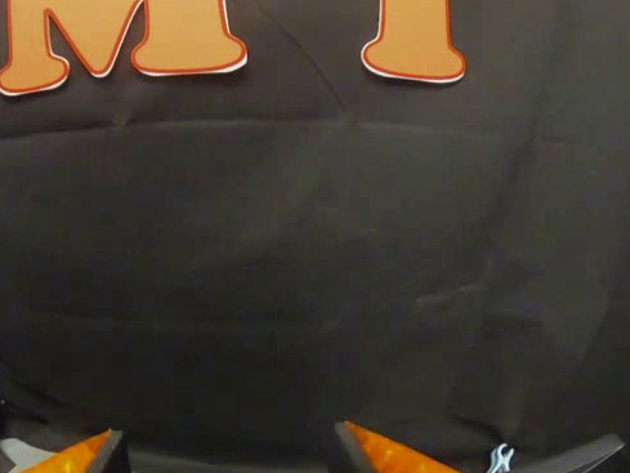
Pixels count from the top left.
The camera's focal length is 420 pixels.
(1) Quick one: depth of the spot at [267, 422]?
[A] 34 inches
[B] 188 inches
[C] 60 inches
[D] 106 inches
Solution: A
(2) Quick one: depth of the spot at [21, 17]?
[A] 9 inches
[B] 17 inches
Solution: B
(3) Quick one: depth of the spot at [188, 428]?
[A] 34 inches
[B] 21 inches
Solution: A
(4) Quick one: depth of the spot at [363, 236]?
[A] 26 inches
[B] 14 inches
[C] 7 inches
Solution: A
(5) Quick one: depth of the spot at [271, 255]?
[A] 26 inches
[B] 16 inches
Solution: A
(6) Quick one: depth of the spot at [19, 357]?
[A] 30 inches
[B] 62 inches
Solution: A
